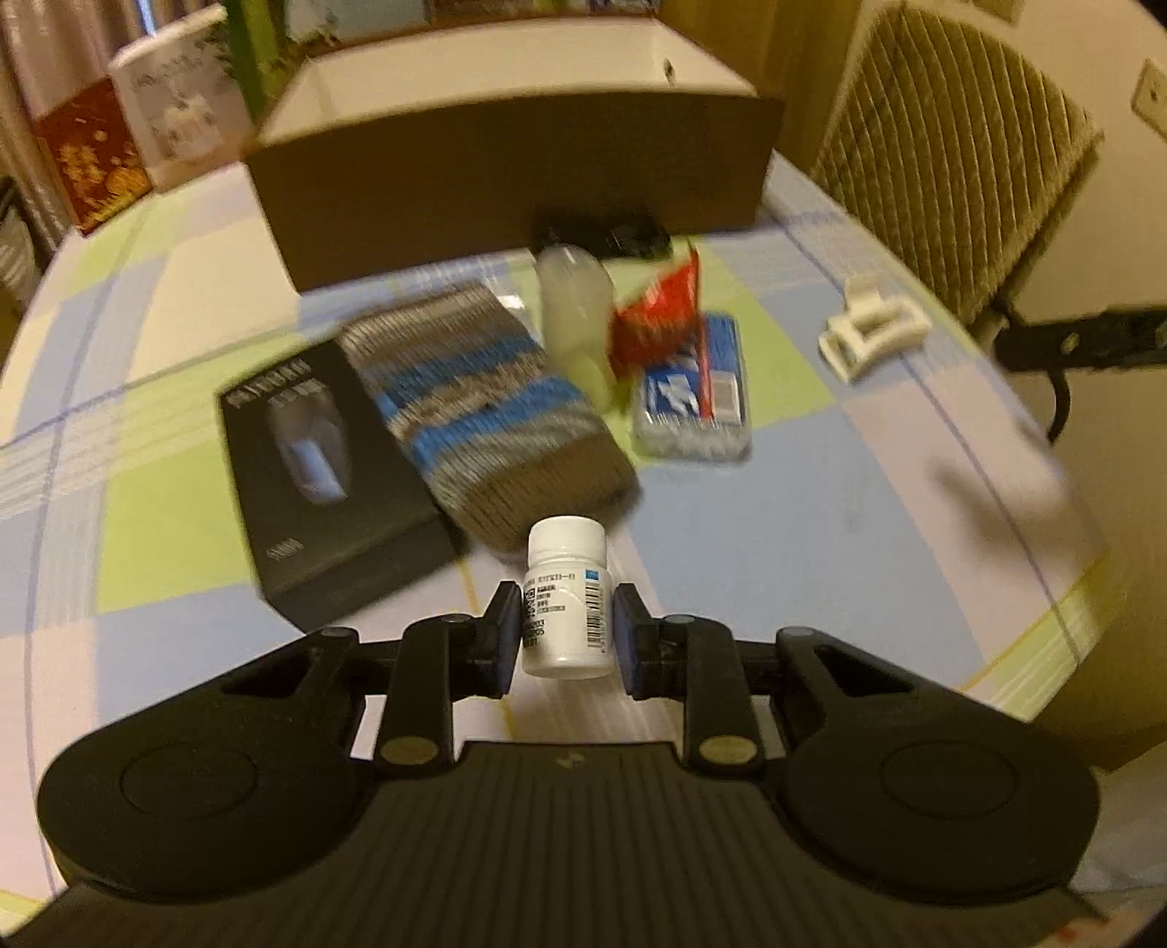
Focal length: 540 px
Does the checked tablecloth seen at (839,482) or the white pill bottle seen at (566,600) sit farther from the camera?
Measured from the camera, the farther of the checked tablecloth seen at (839,482) and the white pill bottle seen at (566,600) is the checked tablecloth.
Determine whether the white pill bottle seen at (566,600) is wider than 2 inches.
No
